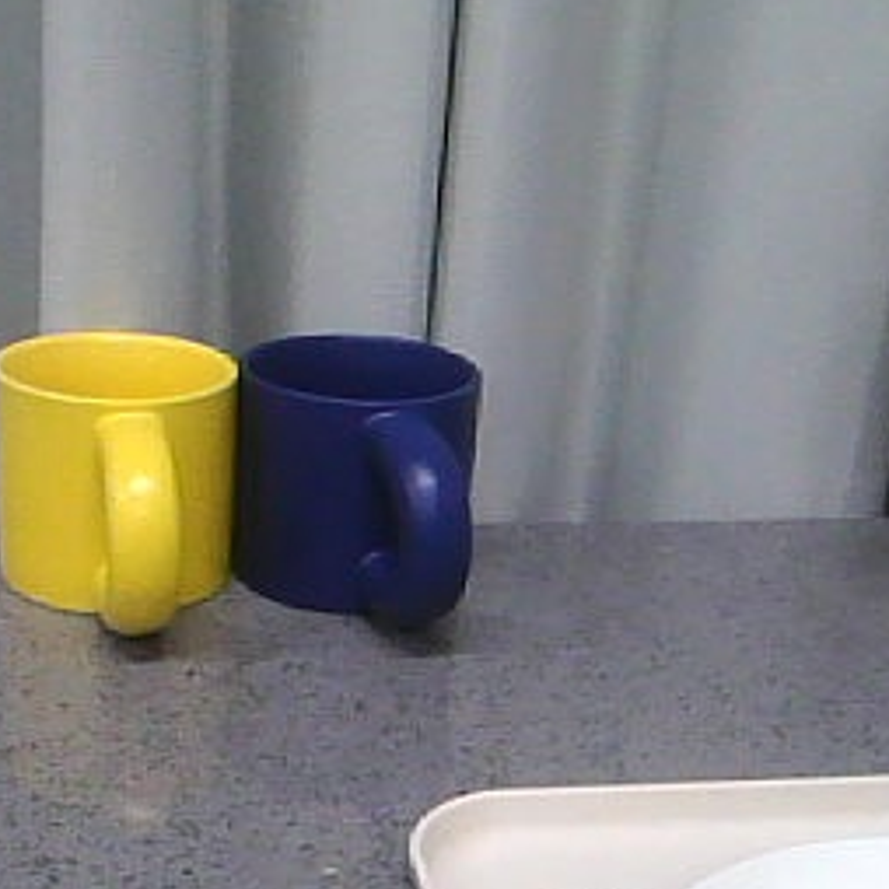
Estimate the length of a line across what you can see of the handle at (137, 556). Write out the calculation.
True size ≈ 7.5 cm
Opposite edges: (136, 635), (141, 414)
Size in the image = √((141 - 136)² + (635 - 414)²) = 221 px
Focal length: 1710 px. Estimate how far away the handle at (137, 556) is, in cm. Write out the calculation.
Depth = focal length × true size / size in the image = 1710 × 7.5 / 221 = 58.0 cm
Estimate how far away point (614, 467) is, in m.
0.73
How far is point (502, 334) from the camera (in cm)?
67.7
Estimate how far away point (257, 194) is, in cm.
66.4
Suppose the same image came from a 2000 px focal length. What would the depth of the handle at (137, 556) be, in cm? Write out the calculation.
Depth = focal length × true size / size in the image = 2000 × 7.5 / 221 = 67.9 cm
